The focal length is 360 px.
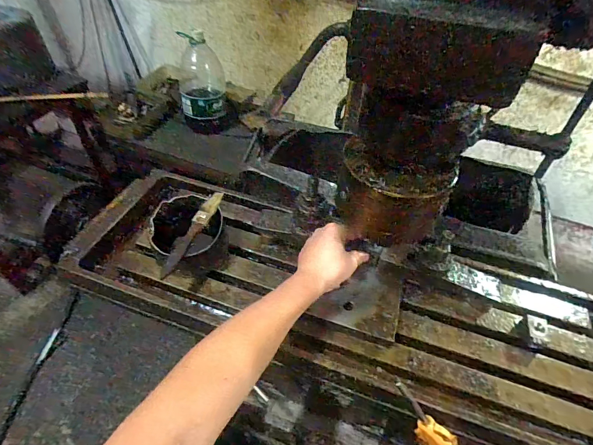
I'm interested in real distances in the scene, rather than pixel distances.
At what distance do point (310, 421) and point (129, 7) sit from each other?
2228 millimetres

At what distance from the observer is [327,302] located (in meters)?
0.477

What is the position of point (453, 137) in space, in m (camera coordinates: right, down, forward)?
(0.159, -0.086, 0.363)

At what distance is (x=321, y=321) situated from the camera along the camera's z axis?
0.465 metres

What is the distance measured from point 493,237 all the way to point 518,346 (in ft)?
0.540

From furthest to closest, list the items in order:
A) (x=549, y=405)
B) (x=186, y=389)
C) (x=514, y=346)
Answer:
(x=514, y=346) → (x=549, y=405) → (x=186, y=389)

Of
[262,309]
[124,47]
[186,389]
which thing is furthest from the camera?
[124,47]

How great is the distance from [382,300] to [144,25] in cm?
219.5

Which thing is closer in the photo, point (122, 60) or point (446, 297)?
point (446, 297)

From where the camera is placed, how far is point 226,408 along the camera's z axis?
0.942ft

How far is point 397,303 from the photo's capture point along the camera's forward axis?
1.563ft

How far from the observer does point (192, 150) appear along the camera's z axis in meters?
1.809

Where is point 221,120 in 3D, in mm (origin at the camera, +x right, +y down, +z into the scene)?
(-311, -422, 1499)

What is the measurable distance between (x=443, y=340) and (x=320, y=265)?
202mm

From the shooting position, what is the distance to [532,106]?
1.345 m

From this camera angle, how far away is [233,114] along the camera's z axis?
4.957 ft

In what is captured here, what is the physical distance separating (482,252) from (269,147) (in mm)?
437

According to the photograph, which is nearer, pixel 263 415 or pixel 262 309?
pixel 262 309

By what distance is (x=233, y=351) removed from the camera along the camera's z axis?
12.02 inches

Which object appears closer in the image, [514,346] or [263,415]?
[514,346]

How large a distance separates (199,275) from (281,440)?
0.929ft

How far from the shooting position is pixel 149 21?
2.033m

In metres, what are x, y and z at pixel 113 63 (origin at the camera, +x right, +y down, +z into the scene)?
(-1.012, -0.876, 1.994)
